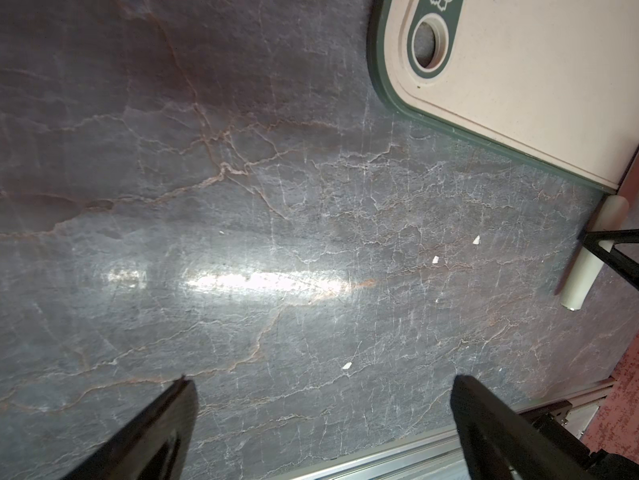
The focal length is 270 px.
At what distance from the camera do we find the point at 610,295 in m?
0.419

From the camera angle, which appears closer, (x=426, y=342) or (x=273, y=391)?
(x=273, y=391)

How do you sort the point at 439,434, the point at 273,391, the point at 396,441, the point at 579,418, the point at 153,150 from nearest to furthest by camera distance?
the point at 153,150
the point at 273,391
the point at 396,441
the point at 439,434
the point at 579,418

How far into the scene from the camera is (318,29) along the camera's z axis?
0.139 meters

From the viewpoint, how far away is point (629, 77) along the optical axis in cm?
23.9

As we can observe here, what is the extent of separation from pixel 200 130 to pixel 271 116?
37 mm

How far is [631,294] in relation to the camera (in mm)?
458

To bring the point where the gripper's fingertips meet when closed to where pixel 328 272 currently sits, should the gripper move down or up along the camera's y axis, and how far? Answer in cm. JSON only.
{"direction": "up", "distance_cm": 2.8}

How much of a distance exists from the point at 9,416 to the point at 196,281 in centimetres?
11.5

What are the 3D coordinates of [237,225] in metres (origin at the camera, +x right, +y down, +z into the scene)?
(-0.048, -0.008, 0.158)

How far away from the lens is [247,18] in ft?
0.416

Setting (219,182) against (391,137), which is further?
(391,137)

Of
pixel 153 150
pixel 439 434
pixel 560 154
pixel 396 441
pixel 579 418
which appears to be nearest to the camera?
pixel 153 150

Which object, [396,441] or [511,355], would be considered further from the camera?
[511,355]

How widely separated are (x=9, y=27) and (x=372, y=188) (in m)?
0.178

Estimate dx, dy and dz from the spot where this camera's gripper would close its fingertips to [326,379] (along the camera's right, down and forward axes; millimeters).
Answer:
(4, 63, 136)

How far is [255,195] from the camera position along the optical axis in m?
0.156

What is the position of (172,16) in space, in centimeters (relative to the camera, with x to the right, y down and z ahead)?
(-6.4, -9.1, 11.7)

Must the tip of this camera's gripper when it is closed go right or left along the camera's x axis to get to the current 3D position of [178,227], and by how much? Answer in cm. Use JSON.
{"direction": "left", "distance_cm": 7.8}

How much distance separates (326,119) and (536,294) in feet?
1.111

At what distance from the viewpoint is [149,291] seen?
152mm

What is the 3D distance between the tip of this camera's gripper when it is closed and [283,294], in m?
0.095

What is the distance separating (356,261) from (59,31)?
0.607ft

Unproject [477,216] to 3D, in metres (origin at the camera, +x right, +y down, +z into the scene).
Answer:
(0.141, -0.020, 0.235)

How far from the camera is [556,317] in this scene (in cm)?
37.0

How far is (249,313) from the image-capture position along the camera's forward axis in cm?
18.1

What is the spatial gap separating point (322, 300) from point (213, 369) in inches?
3.38
